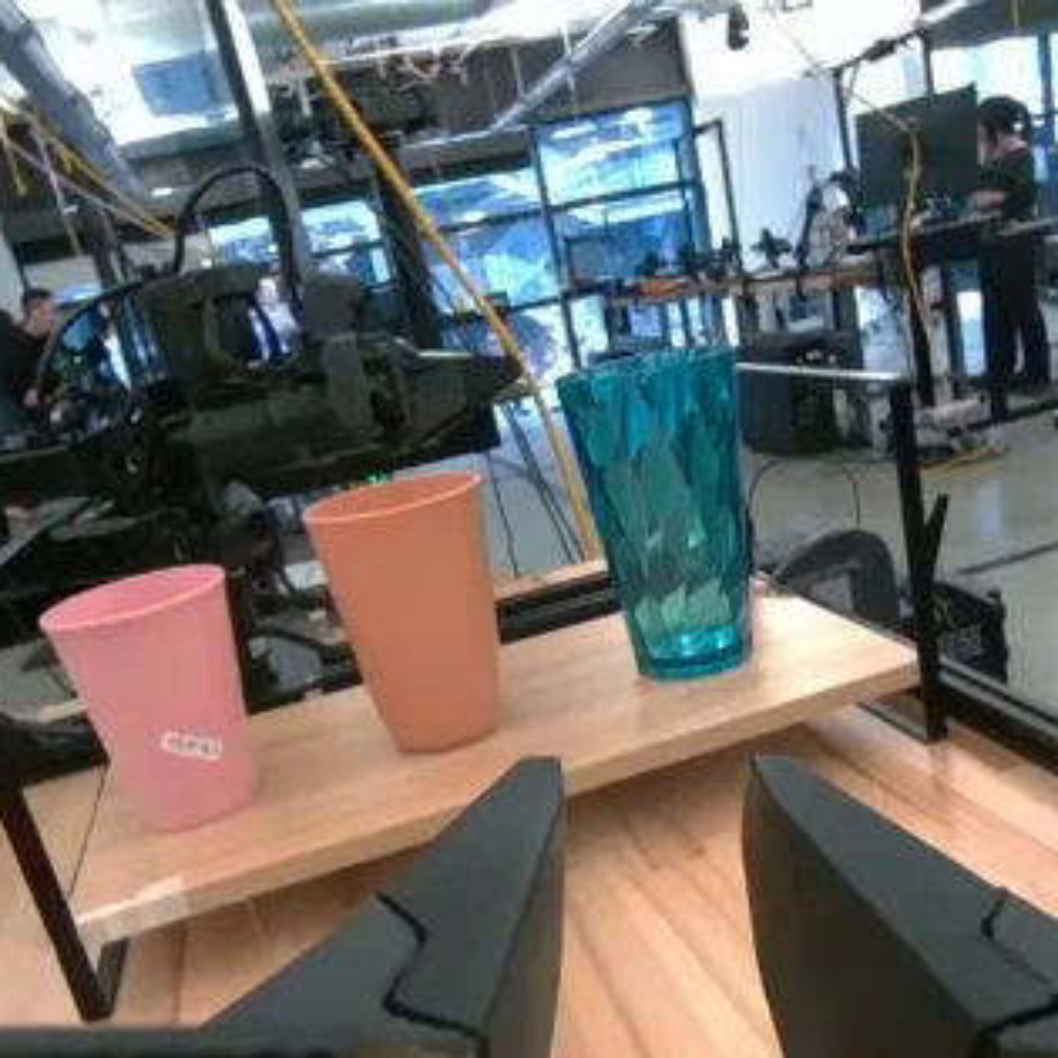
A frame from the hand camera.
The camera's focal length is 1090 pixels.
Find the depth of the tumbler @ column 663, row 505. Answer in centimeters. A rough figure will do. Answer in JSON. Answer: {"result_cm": 53}
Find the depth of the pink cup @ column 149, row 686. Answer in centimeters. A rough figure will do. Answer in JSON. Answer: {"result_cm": 47}
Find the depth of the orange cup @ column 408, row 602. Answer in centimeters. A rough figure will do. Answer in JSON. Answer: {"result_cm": 50}
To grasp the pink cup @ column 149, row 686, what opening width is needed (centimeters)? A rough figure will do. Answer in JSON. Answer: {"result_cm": 7}
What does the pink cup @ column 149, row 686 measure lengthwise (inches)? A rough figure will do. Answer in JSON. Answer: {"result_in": 5}
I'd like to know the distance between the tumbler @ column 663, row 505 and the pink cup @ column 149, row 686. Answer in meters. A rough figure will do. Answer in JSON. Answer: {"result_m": 0.25}
